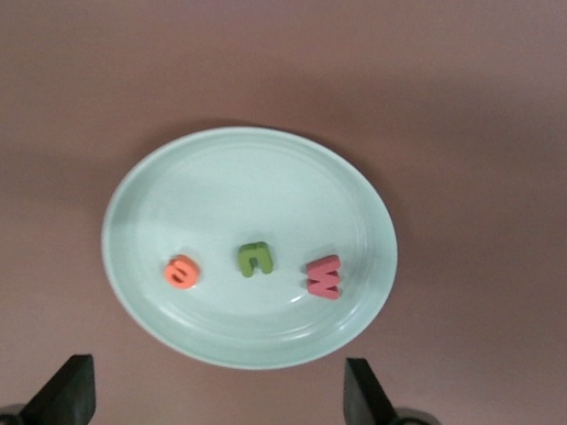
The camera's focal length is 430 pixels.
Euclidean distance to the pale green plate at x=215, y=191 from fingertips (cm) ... 14.4
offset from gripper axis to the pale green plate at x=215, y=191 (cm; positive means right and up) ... [-1.2, 5.9]
